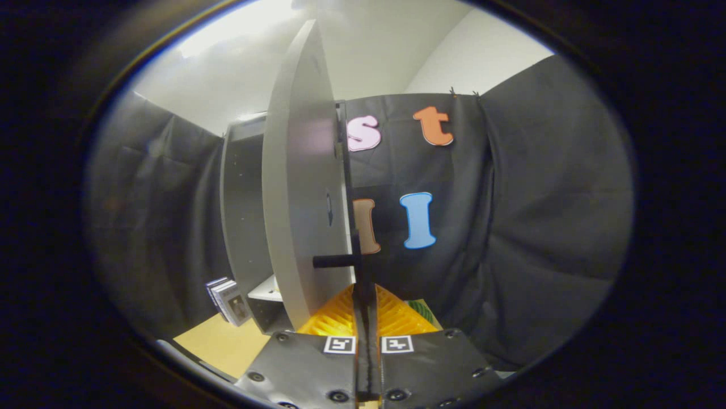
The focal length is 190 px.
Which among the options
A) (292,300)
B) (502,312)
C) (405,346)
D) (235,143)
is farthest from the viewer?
(502,312)

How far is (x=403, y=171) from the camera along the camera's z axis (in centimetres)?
79.4

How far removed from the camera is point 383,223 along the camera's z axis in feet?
2.69

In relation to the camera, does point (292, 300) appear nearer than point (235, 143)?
Yes

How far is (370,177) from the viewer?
80.8 cm

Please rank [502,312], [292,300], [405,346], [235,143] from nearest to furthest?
1. [405,346]
2. [292,300]
3. [235,143]
4. [502,312]

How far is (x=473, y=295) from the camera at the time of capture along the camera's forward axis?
2.665 feet

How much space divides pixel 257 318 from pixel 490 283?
1039 mm

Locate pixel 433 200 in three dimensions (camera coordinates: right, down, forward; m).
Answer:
(0.291, -0.060, 0.795)

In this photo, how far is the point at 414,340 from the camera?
0.06 meters

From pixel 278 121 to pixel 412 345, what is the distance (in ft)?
0.52

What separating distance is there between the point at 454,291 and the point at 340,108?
3.422 feet

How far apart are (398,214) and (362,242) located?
21.3 cm

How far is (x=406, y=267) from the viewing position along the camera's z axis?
83.3 cm

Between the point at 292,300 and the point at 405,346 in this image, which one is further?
the point at 292,300

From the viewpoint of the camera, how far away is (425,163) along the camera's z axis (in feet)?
2.57

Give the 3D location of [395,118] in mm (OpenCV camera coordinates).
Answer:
(128, -507, 773)

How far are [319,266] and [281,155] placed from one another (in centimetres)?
9.1

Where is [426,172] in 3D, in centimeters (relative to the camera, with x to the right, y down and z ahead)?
(26.0, -20.2, 78.6)

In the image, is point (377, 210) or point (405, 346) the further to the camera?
point (377, 210)

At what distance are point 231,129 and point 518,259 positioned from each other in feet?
4.04

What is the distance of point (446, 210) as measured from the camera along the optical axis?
0.80 meters

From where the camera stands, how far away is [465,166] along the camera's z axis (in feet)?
2.50
